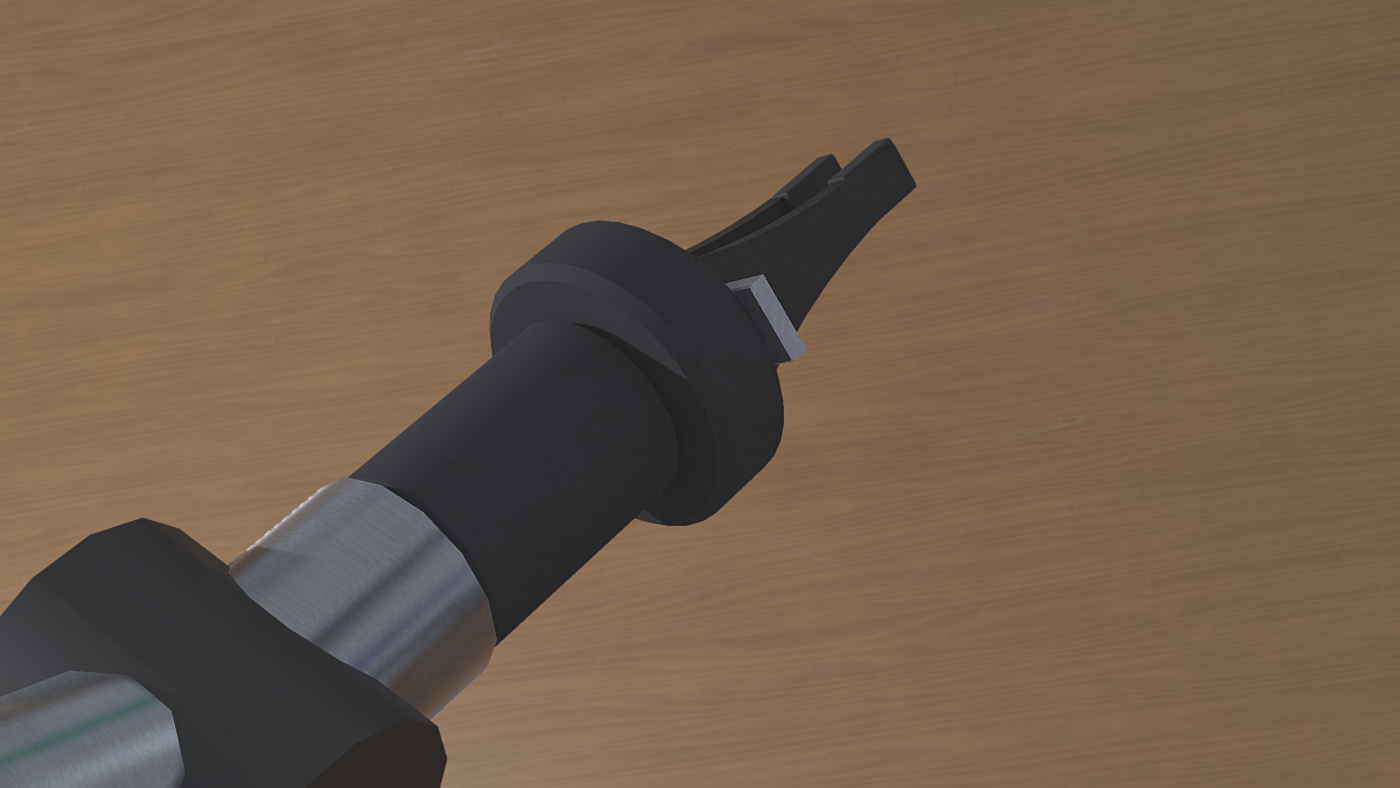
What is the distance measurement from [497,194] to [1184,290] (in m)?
0.429

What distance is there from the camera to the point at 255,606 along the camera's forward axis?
0.644 meters

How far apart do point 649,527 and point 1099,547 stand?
0.861 ft

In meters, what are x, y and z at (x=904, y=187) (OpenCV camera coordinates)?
(0.056, -0.057, 0.791)

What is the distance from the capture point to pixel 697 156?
1774mm

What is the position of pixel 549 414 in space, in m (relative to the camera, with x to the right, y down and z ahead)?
(-0.037, 0.005, 0.697)

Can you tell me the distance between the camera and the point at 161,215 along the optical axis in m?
1.830

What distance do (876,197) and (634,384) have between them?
10.9cm

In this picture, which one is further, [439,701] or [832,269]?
[832,269]

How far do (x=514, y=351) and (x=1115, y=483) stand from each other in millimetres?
971

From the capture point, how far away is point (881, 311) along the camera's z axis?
1711 mm

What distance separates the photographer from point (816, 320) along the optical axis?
1716mm

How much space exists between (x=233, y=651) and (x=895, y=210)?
3.744 feet

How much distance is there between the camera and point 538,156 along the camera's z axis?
1.795m

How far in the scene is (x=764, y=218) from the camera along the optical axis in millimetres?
794

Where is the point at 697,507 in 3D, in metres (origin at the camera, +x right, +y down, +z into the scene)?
(-0.001, 0.029, 0.736)

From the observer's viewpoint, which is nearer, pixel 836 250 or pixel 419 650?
pixel 419 650

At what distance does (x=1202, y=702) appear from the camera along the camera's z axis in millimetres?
1584

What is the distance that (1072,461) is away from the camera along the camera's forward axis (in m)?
1.652

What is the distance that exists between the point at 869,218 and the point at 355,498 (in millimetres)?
181

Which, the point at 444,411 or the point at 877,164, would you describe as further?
the point at 877,164

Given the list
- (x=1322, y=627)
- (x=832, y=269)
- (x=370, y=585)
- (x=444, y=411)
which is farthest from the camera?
(x=1322, y=627)

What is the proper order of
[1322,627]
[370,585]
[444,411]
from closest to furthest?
[370,585] < [444,411] < [1322,627]
